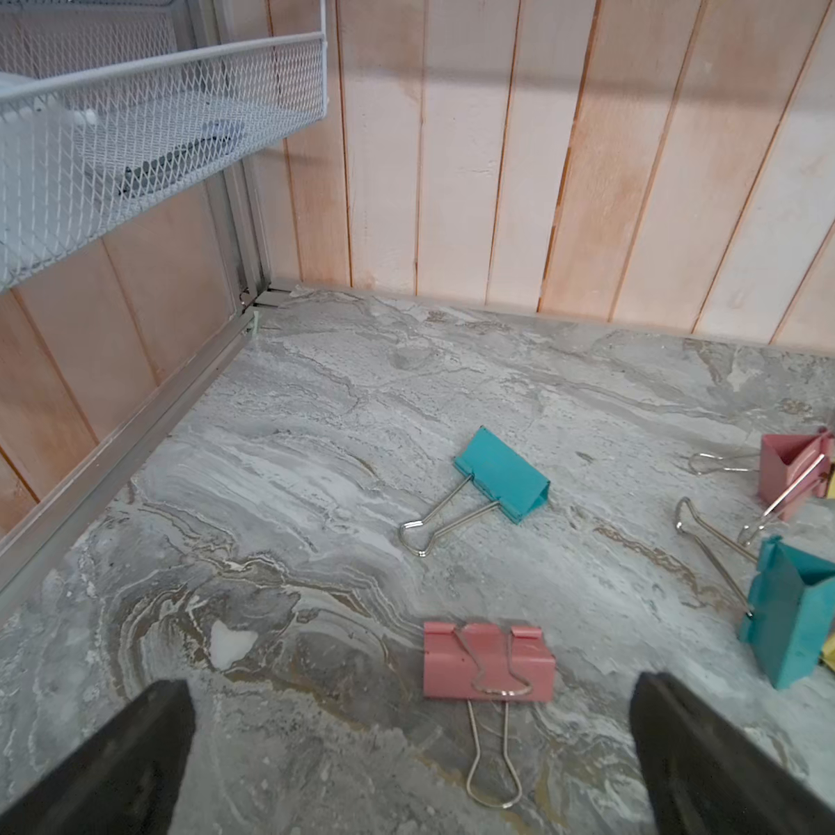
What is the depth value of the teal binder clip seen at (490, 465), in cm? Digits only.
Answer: 26.1
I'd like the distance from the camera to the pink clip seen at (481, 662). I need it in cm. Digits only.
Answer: 18.4
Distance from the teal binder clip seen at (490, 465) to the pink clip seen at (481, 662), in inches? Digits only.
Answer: 4.1
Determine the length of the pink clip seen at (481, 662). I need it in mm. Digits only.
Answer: 50
